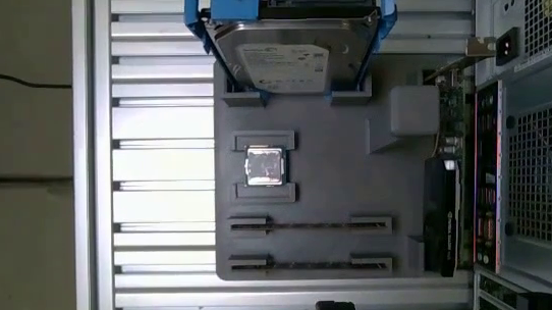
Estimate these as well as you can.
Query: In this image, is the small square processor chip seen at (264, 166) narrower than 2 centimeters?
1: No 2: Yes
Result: 1
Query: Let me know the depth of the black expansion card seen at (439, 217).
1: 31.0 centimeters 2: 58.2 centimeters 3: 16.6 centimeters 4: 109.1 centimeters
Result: 1
